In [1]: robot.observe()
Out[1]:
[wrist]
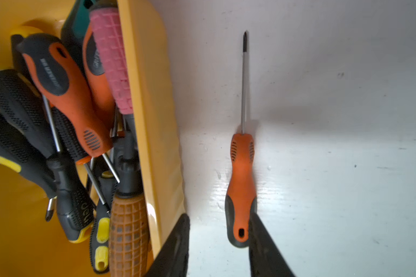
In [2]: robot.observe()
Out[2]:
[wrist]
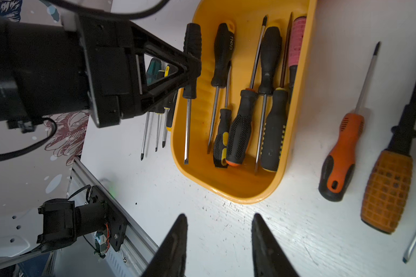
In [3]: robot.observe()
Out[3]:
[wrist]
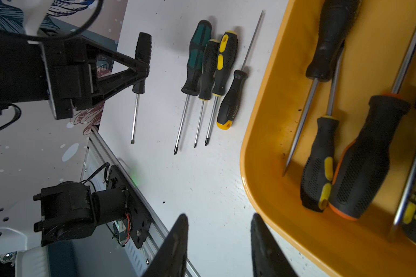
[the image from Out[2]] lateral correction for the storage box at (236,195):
Right.
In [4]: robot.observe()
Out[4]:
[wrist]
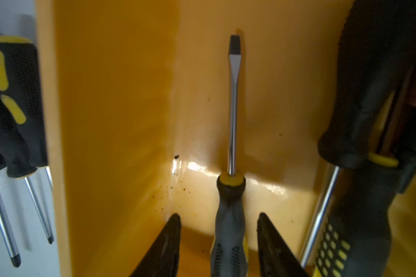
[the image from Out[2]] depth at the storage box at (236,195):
19.0 cm.
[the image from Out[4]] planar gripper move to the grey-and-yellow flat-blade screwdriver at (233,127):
0.9 cm right and 3.6 cm up.
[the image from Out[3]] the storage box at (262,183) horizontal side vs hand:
Right.
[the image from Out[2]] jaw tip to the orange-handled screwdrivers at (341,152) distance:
14.9 cm.
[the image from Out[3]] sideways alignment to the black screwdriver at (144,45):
8.8 cm left.
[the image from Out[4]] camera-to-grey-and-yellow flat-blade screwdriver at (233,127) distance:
10.7 cm.
